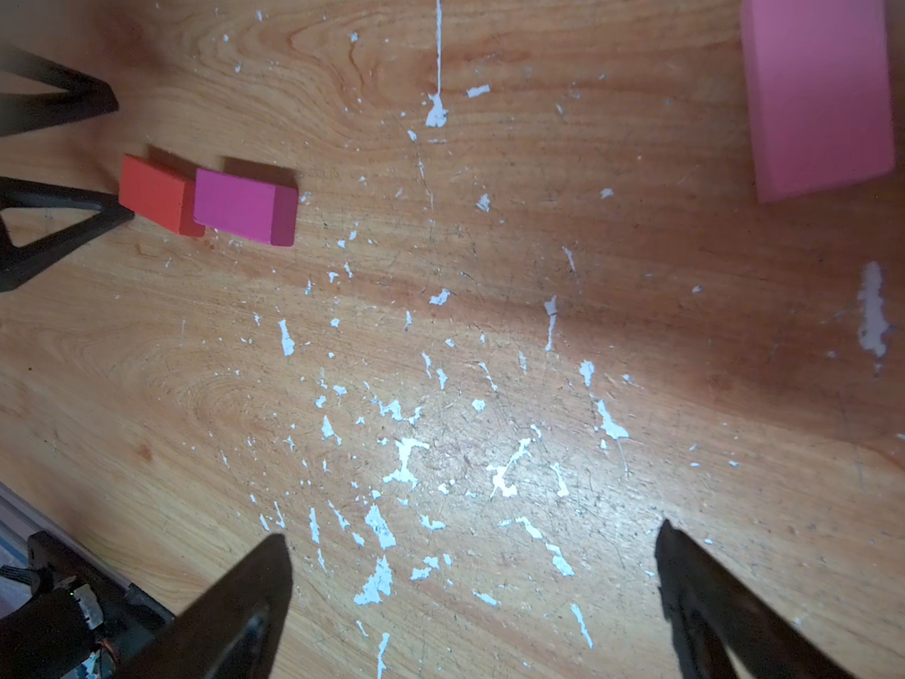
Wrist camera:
> What is the depth gap between the gripper fingertips and the orange block near column 157, row 191, along the approach direction only, in cm?
about 18.0 centimeters
> What is the depth gap between the gripper fingertips and the pink block near column 814, row 44, along the approach direction only, in cm?
about 7.3 centimeters
> how much up/down does the arm need to go, in the gripper's frame, to face the pink block near column 814, row 44 straight on
Measure in cm.
up 10.9 centimeters
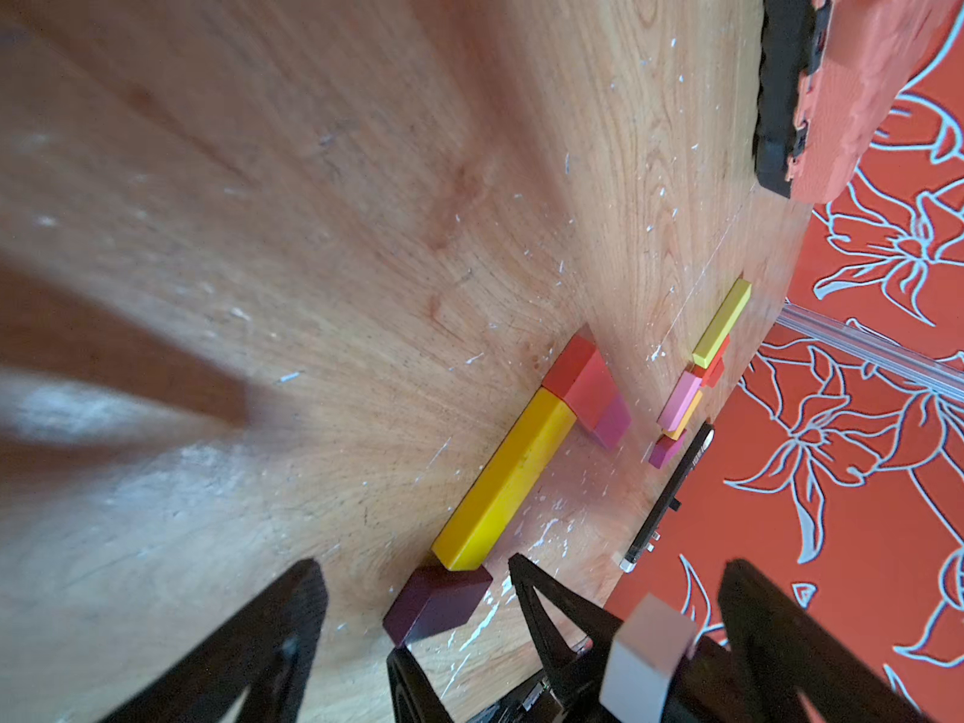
> What is the depth gap between the gripper fingertips and the red block near column 579, row 380, along the approach direction only, in cm?
about 11.0 centimeters
> What is the depth gap between the gripper fingertips and the pink rectangular block near column 688, row 385, along the approach direction only, in cm?
about 29.1 centimeters
